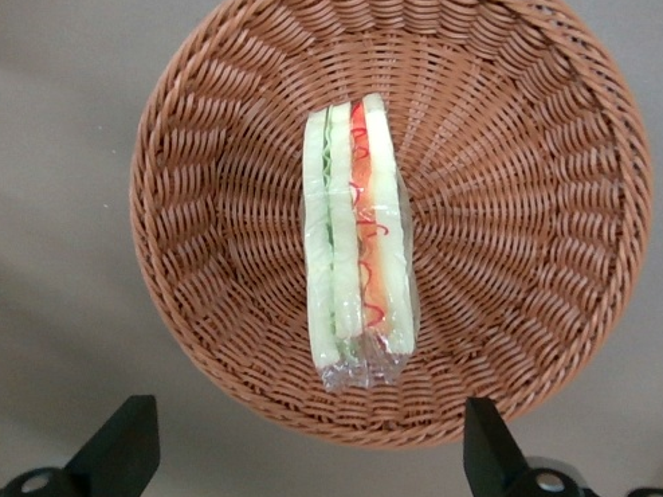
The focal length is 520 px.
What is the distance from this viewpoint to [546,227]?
0.323 metres

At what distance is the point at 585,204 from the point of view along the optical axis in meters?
0.298

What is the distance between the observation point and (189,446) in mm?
419

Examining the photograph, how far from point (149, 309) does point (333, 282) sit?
0.636 feet

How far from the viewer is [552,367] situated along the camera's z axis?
305 millimetres

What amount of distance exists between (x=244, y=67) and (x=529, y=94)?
167 millimetres

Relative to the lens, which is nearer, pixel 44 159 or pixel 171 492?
pixel 44 159

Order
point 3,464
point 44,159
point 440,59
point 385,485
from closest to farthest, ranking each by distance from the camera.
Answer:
point 440,59 → point 44,159 → point 385,485 → point 3,464

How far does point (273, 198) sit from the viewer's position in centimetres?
33.5

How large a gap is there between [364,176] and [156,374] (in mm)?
240

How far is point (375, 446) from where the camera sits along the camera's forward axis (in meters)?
0.336

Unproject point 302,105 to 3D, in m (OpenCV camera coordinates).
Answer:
(-0.017, -0.087, 0.316)

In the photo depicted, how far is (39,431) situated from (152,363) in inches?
4.68

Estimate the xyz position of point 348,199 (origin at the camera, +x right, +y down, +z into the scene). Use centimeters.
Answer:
(0.9, -2.5, 26.4)

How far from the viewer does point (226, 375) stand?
0.331 metres

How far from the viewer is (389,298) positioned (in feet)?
0.787

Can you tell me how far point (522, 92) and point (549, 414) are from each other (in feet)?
0.770

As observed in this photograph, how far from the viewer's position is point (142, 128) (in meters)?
0.290

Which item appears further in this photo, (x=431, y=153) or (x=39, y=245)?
(x=39, y=245)

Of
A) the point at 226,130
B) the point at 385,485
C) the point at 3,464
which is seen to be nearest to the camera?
the point at 226,130

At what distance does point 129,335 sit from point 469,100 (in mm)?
291

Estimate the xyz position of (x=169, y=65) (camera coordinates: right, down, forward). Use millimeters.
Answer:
(-86, -97, 277)

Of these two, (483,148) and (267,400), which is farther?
(267,400)
